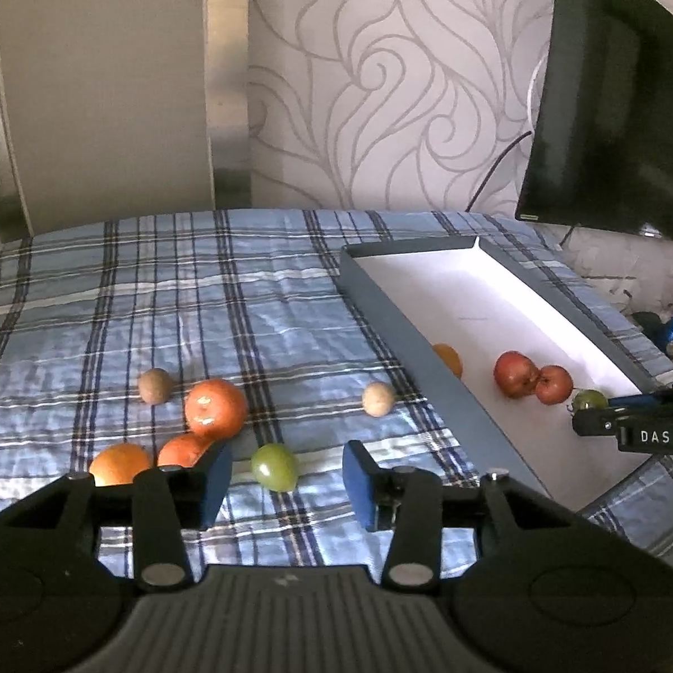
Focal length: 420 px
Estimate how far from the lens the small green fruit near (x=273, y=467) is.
0.230 m
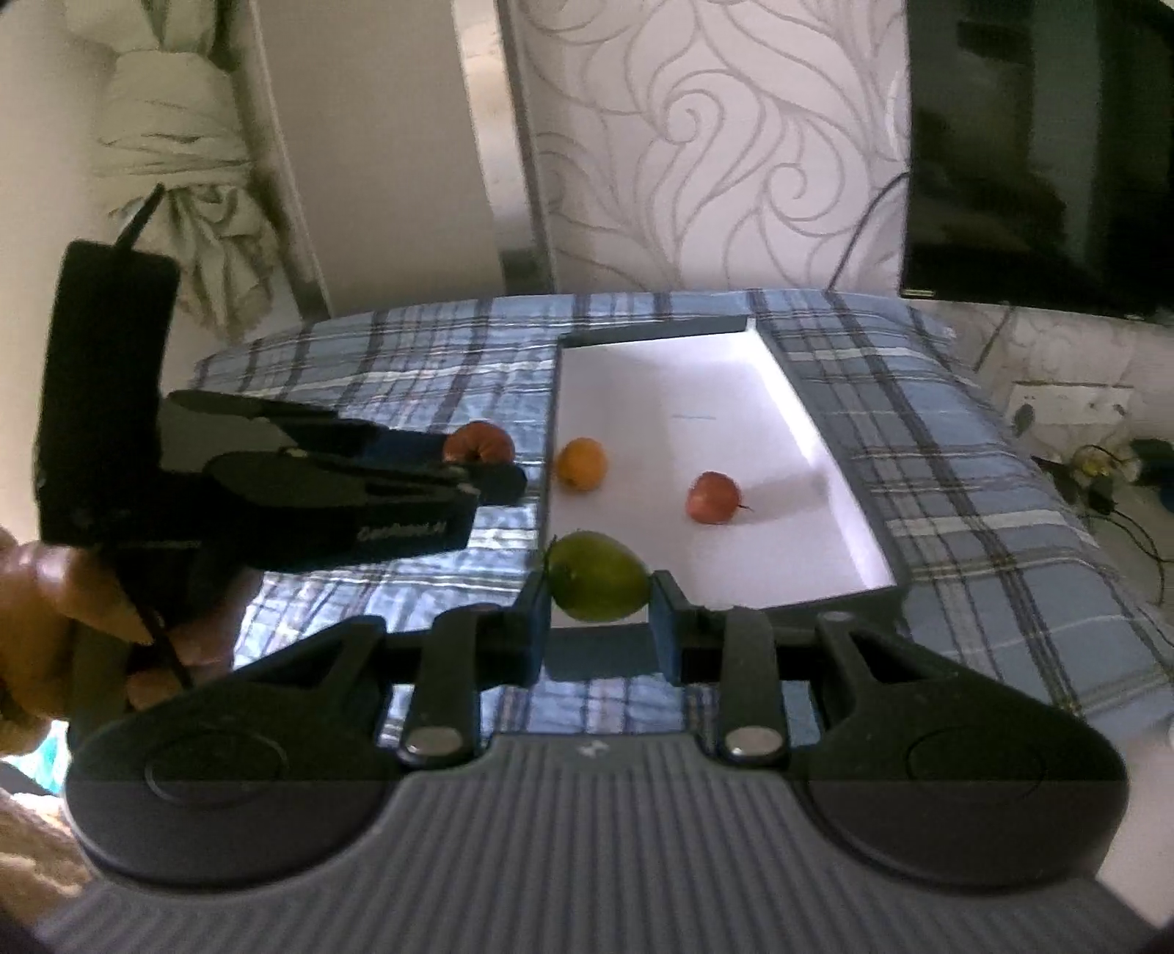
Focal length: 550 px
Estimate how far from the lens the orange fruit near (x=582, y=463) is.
0.343 m
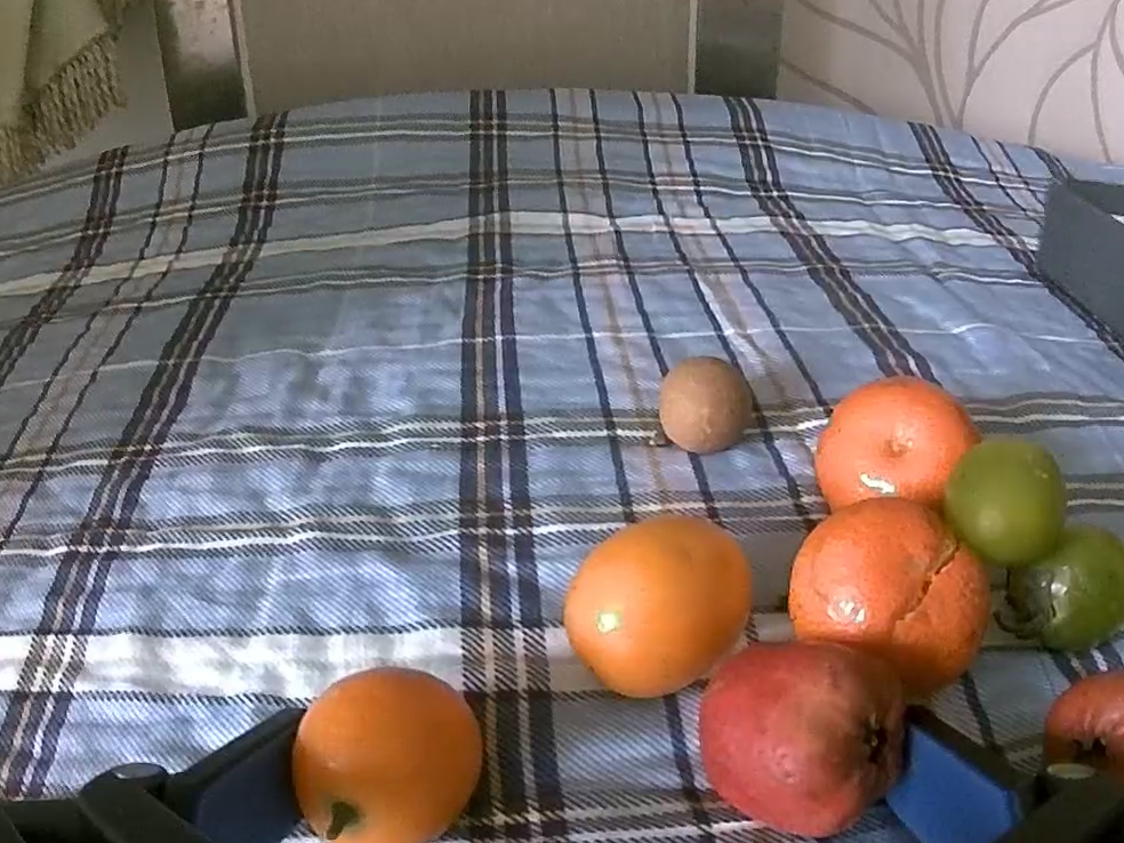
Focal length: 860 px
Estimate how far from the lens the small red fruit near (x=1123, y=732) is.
0.122 m
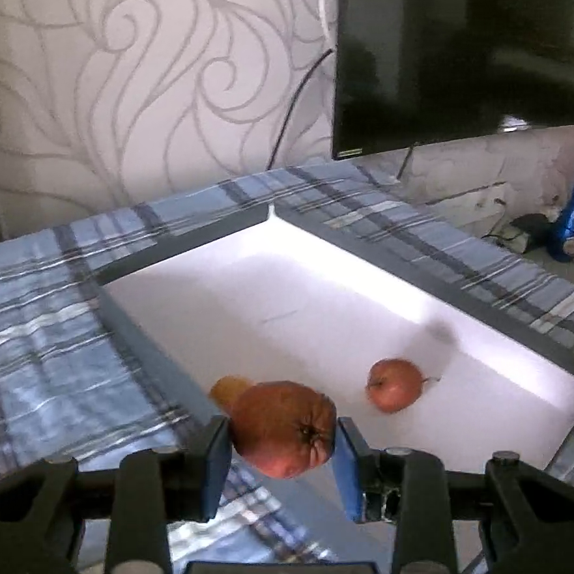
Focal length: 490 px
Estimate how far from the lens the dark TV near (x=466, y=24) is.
0.660 m
